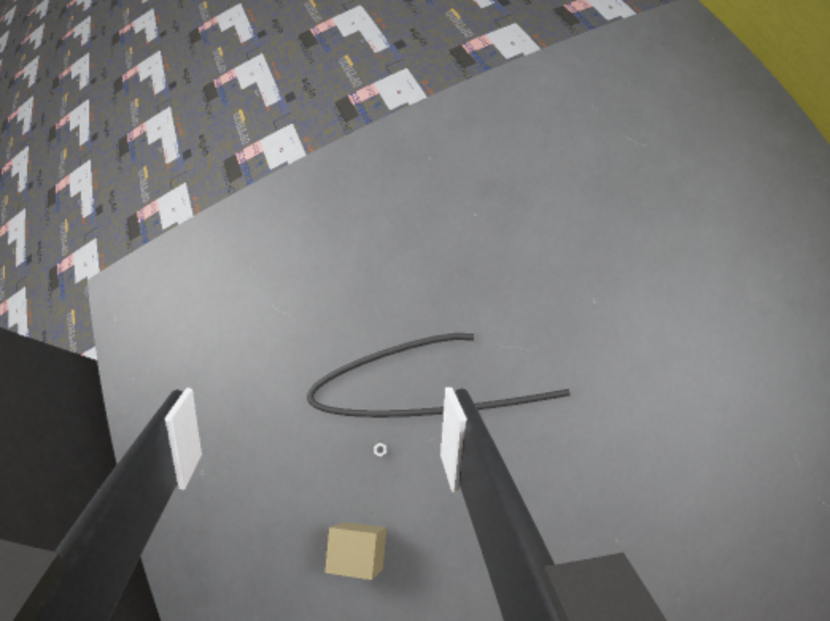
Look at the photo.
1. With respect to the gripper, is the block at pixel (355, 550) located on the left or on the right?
right
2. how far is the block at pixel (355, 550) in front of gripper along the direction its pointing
15.2 centimeters
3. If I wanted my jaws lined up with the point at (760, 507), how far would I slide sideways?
right 34.6 centimeters
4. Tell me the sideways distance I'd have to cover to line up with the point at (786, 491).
right 37.2 centimeters
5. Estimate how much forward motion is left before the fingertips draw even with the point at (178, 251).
38.5 centimeters
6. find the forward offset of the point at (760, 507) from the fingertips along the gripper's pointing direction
10.1 centimeters
